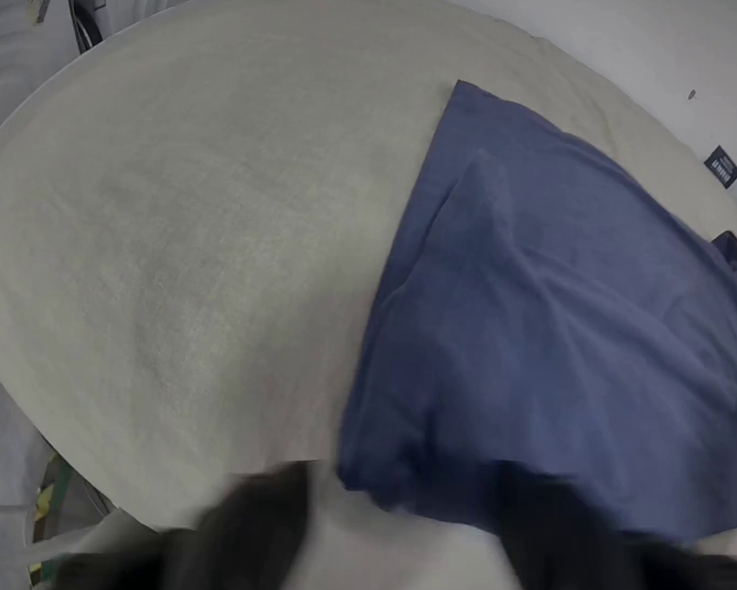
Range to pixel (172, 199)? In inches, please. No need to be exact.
Maybe 6in.
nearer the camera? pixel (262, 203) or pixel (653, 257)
Pixel (262, 203) is in front.
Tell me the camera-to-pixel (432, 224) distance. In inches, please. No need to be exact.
Pixel (432, 224) sits about 7in away.
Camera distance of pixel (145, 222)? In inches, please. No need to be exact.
It's about 6in away.
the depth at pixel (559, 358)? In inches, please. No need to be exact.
Roughly 6in.
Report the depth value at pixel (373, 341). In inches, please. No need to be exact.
5in from the camera.
